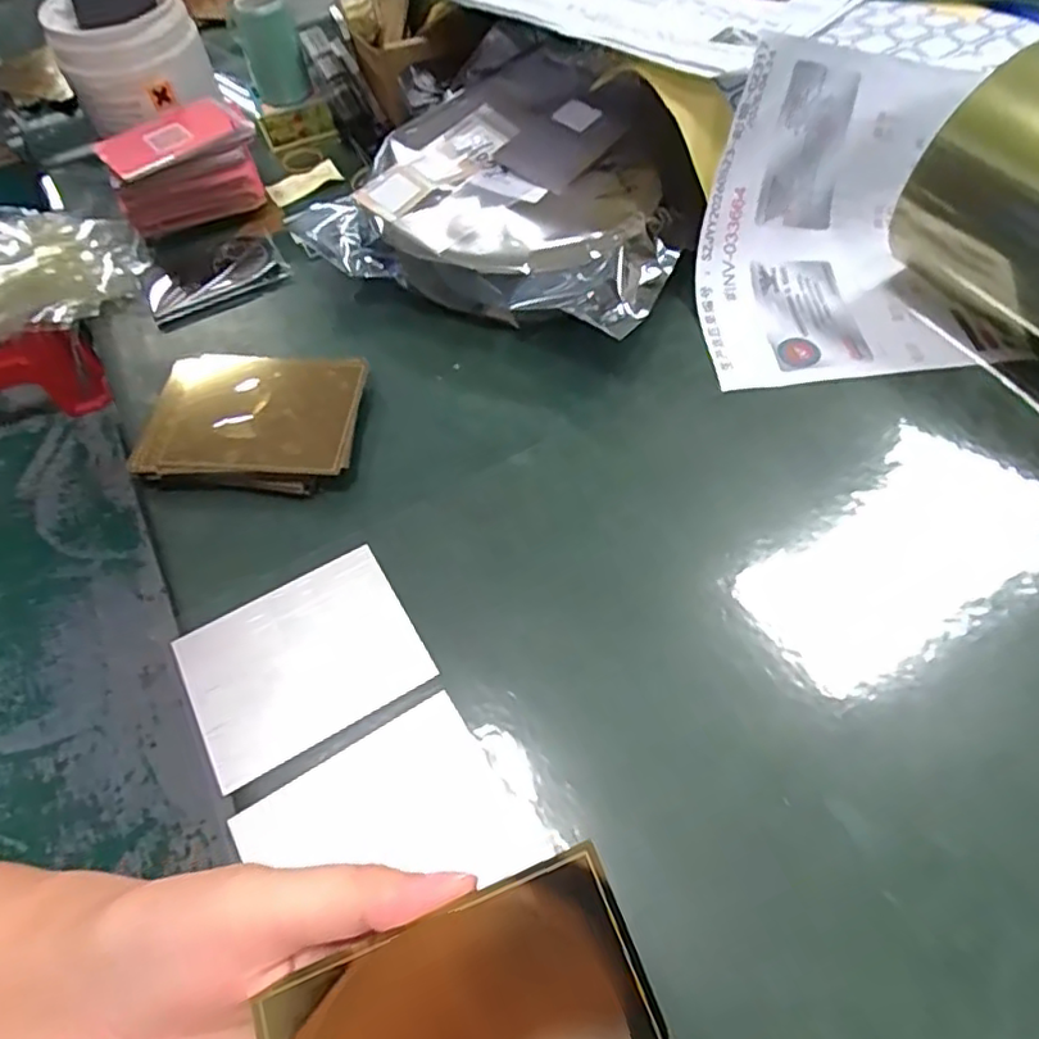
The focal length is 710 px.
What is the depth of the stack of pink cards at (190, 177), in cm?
48.5
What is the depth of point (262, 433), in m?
0.388
